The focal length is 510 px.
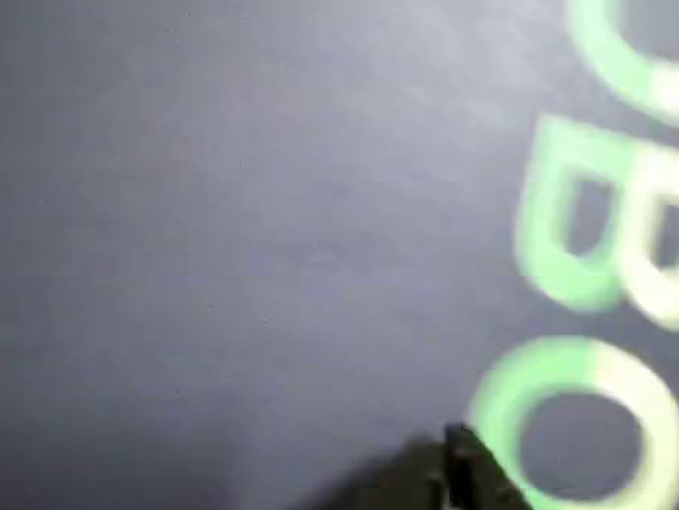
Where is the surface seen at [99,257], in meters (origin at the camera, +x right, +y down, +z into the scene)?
(-0.043, 0.000, 0.096)

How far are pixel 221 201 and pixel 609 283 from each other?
0.081 metres

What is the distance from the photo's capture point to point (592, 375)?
10.5 cm

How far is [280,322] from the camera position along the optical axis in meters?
0.099

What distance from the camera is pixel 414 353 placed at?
0.332 ft

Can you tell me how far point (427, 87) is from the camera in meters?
0.103

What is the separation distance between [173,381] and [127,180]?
3.8 cm

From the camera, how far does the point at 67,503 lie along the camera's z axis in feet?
0.310

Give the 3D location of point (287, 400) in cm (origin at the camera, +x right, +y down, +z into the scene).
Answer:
(-1.0, 2.7, 9.9)

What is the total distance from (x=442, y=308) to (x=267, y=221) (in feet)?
0.127

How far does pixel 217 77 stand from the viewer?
9.9 centimetres

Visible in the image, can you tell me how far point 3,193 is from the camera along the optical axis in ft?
0.311

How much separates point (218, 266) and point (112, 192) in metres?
0.023

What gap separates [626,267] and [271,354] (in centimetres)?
7.6

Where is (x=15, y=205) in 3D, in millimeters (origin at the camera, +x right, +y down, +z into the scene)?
(-57, -9, 95)

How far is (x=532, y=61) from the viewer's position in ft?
0.347

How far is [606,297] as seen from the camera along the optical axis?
105mm

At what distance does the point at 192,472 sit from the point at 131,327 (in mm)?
28
